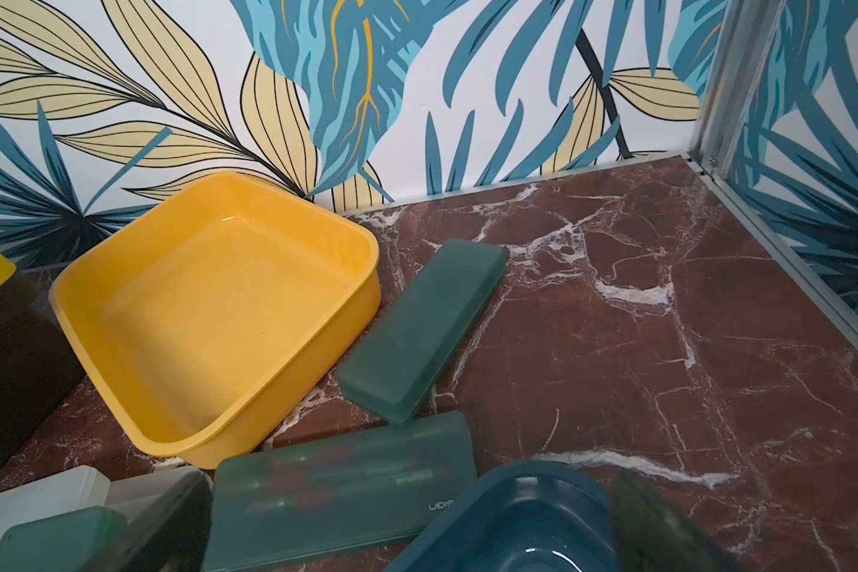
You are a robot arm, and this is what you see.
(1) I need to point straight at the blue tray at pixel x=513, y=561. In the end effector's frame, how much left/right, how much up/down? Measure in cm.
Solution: right 6.6 cm / down 18.1 cm
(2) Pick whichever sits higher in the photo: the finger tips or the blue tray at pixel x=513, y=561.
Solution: the finger tips
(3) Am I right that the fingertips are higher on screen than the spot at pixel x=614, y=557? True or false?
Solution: true
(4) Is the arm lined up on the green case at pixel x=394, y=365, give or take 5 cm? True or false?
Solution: false
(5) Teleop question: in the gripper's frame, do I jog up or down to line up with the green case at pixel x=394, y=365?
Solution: down
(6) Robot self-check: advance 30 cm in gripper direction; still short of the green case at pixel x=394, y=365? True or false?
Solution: false
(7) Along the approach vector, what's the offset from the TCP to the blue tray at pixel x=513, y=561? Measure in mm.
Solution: 85 mm
